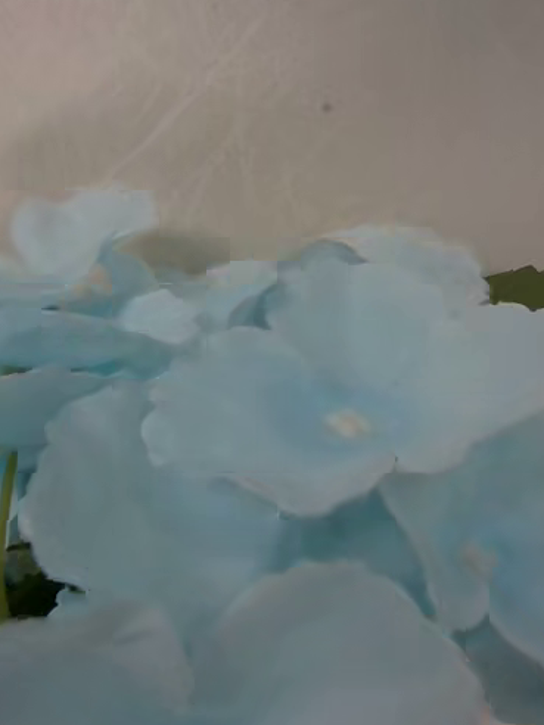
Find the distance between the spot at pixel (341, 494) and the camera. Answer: 6.7 cm
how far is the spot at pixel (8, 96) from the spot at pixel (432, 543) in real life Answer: 15.1 cm
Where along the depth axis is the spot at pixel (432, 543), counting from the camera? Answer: 7.0 cm
